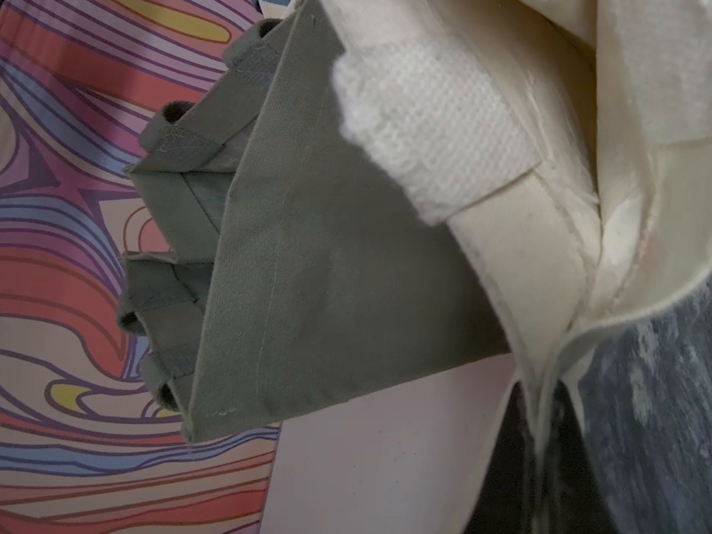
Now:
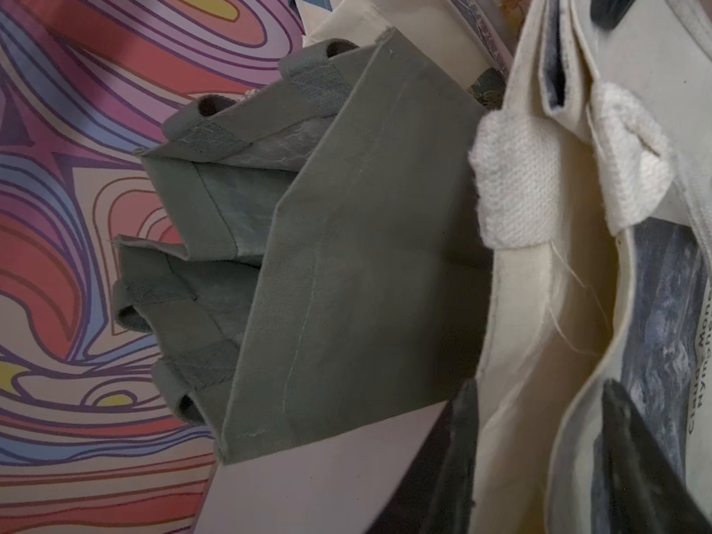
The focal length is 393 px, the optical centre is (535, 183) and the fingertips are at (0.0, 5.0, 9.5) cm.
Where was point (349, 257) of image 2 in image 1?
[315, 236]
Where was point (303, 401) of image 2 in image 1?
[277, 379]
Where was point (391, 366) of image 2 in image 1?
[380, 340]
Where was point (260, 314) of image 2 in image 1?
[219, 298]
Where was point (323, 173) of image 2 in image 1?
[267, 152]
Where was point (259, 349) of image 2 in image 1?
[222, 331]
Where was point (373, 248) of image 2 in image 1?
[338, 225]
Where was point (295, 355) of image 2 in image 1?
[260, 333]
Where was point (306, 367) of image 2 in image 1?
[274, 345]
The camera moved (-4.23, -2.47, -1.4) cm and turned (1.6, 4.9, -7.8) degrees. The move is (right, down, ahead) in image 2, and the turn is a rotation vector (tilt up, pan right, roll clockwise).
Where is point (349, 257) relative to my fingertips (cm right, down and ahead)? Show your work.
In image 1: (315, 236)
Lens distortion: small
With the camera's turn undone = (315, 236) rotated by (-1.6, -4.9, 7.8) degrees = (261, 216)
Disparity in x = 261 - 349 = -88 px
Pixels from centre = 261 - 535 = -274 px
Depth = (focal length · move right - pixels from centre · move ahead) / disparity = (393 · (-4.23) - (-274) · (-1.4)) / (-88) = (-1662.39 - 383.6) / (-88) = -2045.99 / (-88) = 23.2 cm
Right of the camera ≈ -11.0 cm
Down from the camera ≈ 4.1 cm
Offset = (right, down, depth) - fingertips = (-11.0, 4.1, 23.2) - (0.0, 5.0, 9.5) = (-11.0, -0.9, 13.7) cm
Would closing now pinch that exact spot? no
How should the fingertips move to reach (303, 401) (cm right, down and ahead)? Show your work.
In image 1: (277, 379)
Lens distortion: small
With the camera's turn undone = (277, 379) rotated by (-1.6, -4.9, 7.8) degrees = (194, 364)
Disparity in x = 194 - 303 = -109 px
Pixels from centre = 194 - 535 = -341 px
Depth = (focal length · move right - pixels from centre · move ahead) / disparity = (393 · (-4.23) - (-341) · (-1.4)) / (-109) = (-1662.39 - 477.4) / (-109) = -2139.79 / (-109) = 19.6 cm
Right of the camera ≈ -11.7 cm
Down from the camera ≈ 10.2 cm
Offset = (right, down, depth) - fingertips = (-11.7, 10.2, 19.6) - (0.0, 5.0, 9.5) = (-11.7, 5.2, 10.1) cm
Would closing now pinch that exact spot? no
